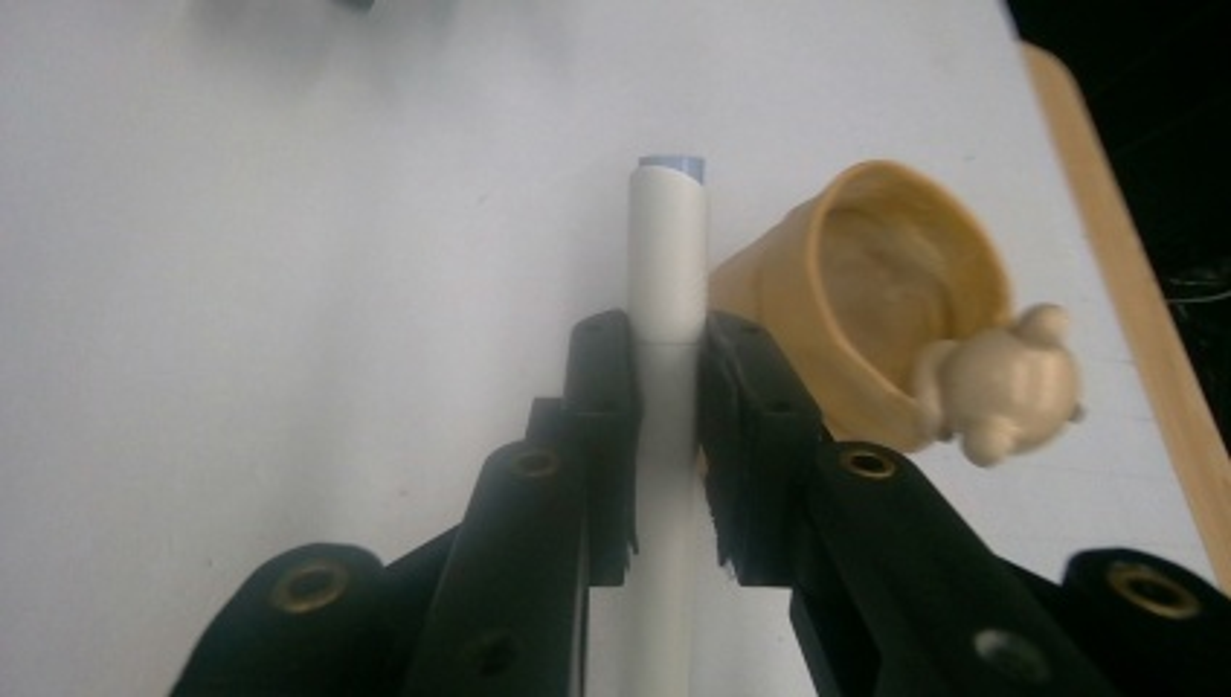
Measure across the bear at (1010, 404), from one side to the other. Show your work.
Real size ≈ 2.6 cm
Edges: (982, 332), (1029, 451)
Size in pixels = √((1029 - 982)² + (451 - 332)²) = 128 px
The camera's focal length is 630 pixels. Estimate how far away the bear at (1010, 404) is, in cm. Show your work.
Depth = focal length × real size / size in pixels = 630 × 2.6 / 128 = 12.8 cm
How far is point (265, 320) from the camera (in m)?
0.168
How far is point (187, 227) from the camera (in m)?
0.170
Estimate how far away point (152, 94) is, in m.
0.180
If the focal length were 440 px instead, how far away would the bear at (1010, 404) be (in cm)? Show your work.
Depth = focal length × real size / size in pixels = 440 × 2.6 / 128 = 8.9 cm
